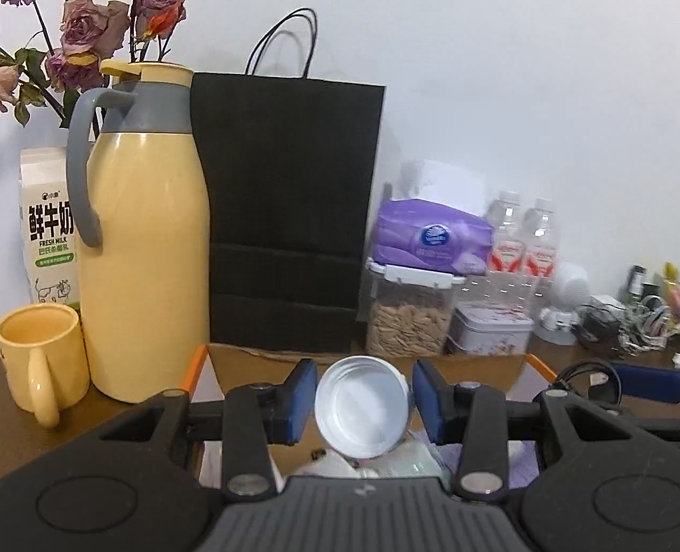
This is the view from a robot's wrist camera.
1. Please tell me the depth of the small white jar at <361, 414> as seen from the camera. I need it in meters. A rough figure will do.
Around 0.14 meters.
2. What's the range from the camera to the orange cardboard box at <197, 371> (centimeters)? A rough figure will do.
Around 30 centimeters.
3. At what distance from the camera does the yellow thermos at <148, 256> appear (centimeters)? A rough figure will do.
Around 31 centimeters.
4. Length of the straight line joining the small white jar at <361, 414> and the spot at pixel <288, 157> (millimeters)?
Around 355 millimeters.
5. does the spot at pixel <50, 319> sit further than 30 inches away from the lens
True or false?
False.
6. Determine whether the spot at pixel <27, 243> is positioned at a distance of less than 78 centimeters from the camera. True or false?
True.
